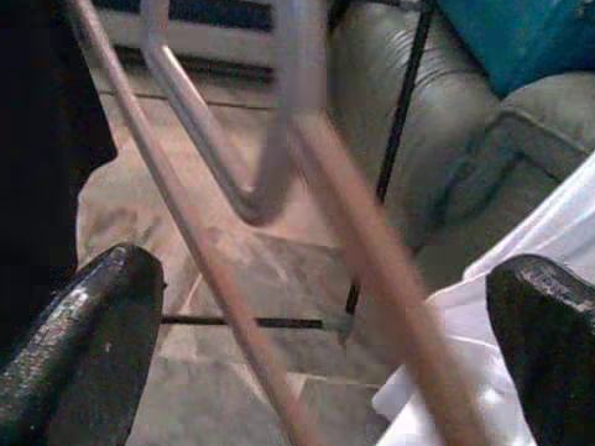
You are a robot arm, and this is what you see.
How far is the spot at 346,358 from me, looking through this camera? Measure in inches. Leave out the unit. 33.1
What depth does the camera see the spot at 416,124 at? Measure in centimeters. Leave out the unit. 69.3
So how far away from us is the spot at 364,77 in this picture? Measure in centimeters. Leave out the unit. 90.3
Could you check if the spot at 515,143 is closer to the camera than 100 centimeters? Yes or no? Yes
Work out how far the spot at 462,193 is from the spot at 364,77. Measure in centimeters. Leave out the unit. 36.0
